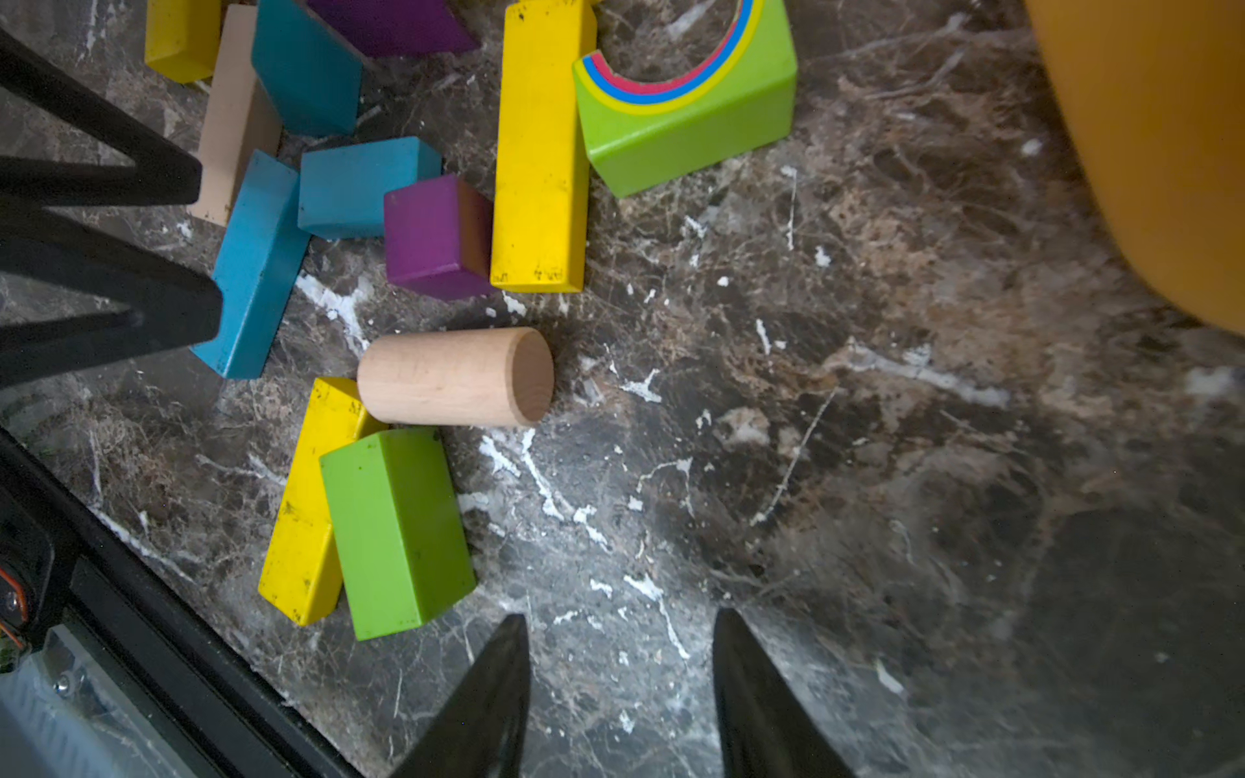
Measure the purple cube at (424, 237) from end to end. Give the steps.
Real span ≈ 3.4 cm
Opposite edges: (385, 238), (491, 236)
Span in pixels = √((491 − 385)² + (238 − 236)²) = 106 px
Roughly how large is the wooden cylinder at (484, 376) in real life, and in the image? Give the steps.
Real span ≈ 6.5 cm
Opposite edges: (358, 376), (553, 376)
Span in pixels = 553 − 358 = 195 px
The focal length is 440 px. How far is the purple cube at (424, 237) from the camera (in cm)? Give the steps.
Distance = focal length × real span ÷ span in pixels = 440 × 3.4 ÷ 106 = 14.1 cm
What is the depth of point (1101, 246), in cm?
11.2
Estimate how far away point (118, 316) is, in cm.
10.5
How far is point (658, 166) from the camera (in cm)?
13.6
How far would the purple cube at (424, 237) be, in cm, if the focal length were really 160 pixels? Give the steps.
Distance = focal length × real span ÷ span in pixels = 160 × 3.4 ÷ 106 = 5.1 cm
